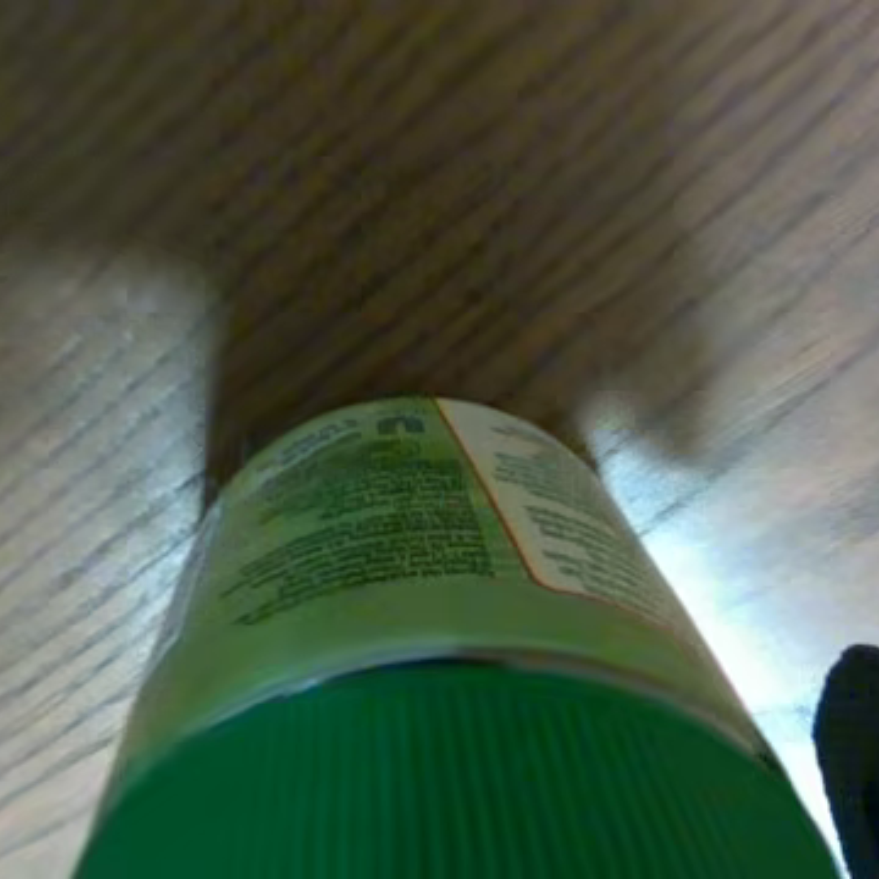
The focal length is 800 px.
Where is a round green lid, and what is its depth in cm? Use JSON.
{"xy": [450, 770], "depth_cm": 5.2}
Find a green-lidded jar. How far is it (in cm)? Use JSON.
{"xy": [440, 706], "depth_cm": 5.6}
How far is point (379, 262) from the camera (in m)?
0.108
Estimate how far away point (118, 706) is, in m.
0.137
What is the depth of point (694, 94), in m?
0.099
